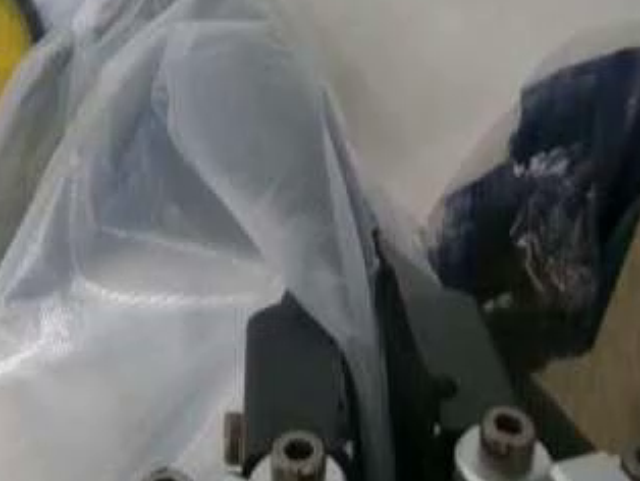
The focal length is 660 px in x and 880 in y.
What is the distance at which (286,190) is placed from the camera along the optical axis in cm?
12.0

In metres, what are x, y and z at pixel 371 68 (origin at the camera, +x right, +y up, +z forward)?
(0.031, 0.079, 0.409)

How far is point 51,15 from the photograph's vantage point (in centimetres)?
31.1

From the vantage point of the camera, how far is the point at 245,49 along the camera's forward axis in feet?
0.42

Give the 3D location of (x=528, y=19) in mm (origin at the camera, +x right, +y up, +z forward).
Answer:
(129, 103, 424)

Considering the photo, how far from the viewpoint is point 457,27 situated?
1.354 feet

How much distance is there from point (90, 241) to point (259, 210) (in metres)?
0.05

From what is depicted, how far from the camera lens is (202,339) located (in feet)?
0.46

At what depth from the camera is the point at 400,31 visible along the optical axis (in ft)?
1.32

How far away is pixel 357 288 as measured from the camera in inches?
4.27

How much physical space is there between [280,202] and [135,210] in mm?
39

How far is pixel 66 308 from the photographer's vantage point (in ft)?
0.47

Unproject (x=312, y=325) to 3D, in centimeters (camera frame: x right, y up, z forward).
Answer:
(-0.1, -1.0, 10.8)

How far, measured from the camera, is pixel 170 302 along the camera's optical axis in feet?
0.46
